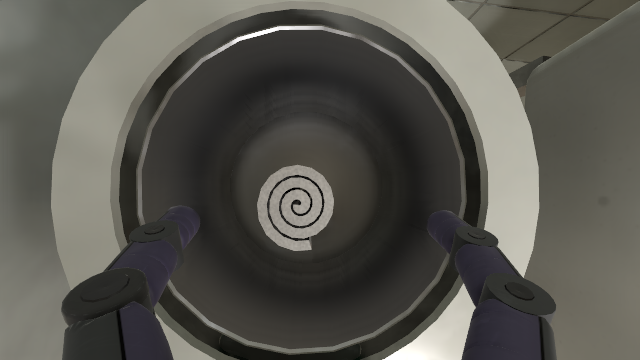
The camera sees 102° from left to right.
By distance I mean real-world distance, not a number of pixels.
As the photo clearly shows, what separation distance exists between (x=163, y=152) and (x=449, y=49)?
0.762 feet

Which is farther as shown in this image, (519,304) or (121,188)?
(121,188)

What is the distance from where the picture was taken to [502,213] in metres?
0.18

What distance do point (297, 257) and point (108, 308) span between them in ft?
1.15

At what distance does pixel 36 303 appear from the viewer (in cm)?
23.2

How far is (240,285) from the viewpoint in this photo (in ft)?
0.86

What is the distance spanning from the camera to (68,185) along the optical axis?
168mm

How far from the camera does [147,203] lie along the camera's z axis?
196 mm

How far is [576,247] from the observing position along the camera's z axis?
259 millimetres

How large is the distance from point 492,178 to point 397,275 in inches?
4.73

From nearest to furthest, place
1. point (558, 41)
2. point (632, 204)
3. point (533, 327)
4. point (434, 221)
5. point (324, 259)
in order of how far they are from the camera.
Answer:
1. point (533, 327)
2. point (434, 221)
3. point (632, 204)
4. point (324, 259)
5. point (558, 41)

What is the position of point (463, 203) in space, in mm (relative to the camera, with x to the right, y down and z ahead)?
(111, 18, 200)

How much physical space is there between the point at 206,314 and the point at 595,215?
35.4cm

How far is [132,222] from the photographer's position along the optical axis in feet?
0.84

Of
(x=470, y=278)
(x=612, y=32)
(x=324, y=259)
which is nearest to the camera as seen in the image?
(x=470, y=278)

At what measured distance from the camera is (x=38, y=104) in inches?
8.56

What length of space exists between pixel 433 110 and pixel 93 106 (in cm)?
24.4

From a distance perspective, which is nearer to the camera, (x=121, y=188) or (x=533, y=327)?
(x=533, y=327)

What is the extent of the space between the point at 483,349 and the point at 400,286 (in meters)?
0.17

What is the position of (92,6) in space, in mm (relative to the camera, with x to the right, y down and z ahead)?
(-227, -173, 259)

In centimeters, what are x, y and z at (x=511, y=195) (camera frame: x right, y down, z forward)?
(13.4, 1.1, 18.2)

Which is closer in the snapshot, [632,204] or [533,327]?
[533,327]

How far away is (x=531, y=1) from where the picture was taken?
41.3cm
